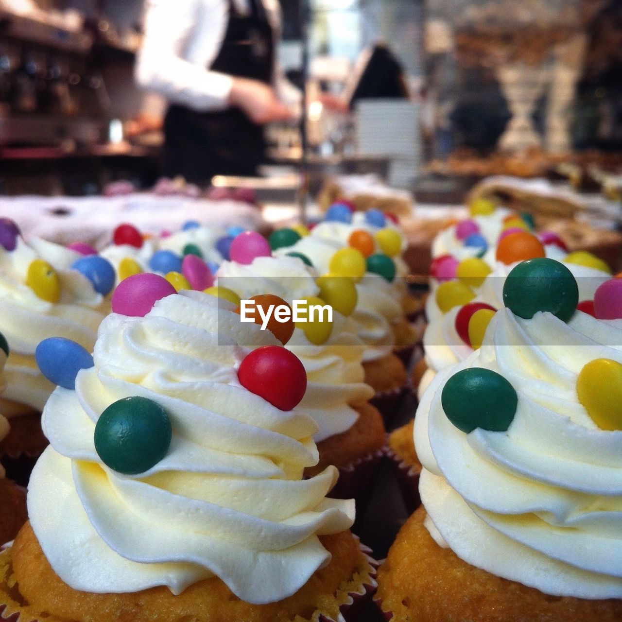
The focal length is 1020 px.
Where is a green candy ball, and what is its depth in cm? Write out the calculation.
Location: (132, 435)
Opposite edges: (104, 463), (161, 406)
Span in the image = sqrt((161 - 104)^2 + (463 - 406)^2) = 81 px
Actual span: about 1.5 cm
Distance = focal length * actual span / span in the image = 1020 * 1.5 / 81 = 18.9 cm
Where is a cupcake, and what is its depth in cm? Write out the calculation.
Location: (323, 371)
Opposite edges: (256, 233), (368, 495)
Span in the image = sqrt((368 - 256)^2 + (495 - 233)^2) = 285 px
Actual span: about 7.6 cm
Distance = focal length * actual span / span in the image = 1020 * 7.6 / 285 = 27.2 cm
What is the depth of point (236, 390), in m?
0.20
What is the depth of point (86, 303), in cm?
28.1
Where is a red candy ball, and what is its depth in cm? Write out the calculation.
Location: (274, 376)
Opposite edges: (244, 358), (303, 395)
Span in the image = sqrt((303 - 244)^2 + (395 - 358)^2) = 70 px
Actual span: about 1.4 cm
Distance = focal length * actual span / span in the image = 1020 * 1.4 / 70 = 20.4 cm
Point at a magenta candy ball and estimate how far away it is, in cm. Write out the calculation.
Location: (140, 294)
Opposite edges: (112, 306), (168, 282)
Span in the image = sqrt((168 - 112)^2 + (306 - 282)^2) = 61 px
Actual span: about 1.3 cm
Distance = focal length * actual span / span in the image = 1020 * 1.3 / 61 = 21.7 cm
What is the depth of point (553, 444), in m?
0.20
